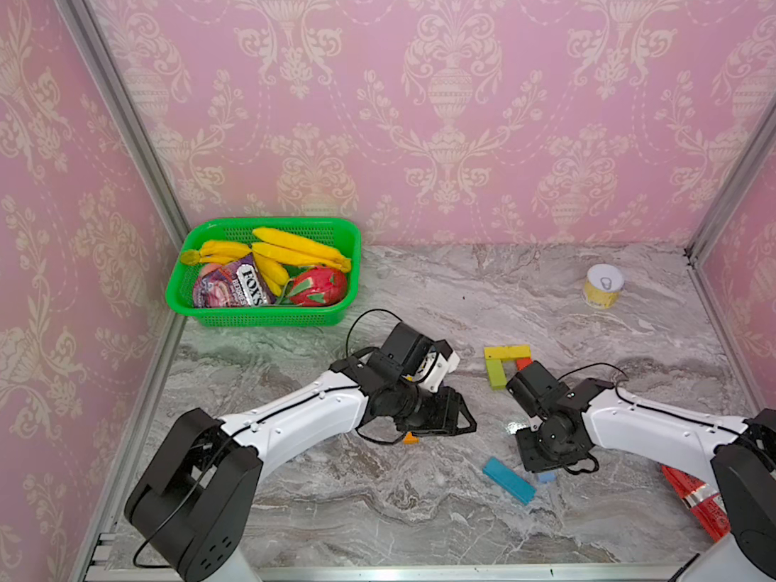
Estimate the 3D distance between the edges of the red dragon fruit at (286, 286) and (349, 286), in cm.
12.7
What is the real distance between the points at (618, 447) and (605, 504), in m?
0.311
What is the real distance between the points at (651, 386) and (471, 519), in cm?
43.6
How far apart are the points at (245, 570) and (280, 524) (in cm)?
26.2
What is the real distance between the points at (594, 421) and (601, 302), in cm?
54.3
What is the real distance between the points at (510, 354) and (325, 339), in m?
0.373
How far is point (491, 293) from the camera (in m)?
1.156
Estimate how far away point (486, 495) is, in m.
0.878
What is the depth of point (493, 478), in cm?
89.1
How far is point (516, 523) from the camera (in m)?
0.848
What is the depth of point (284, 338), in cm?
107.7
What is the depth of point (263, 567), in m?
0.811
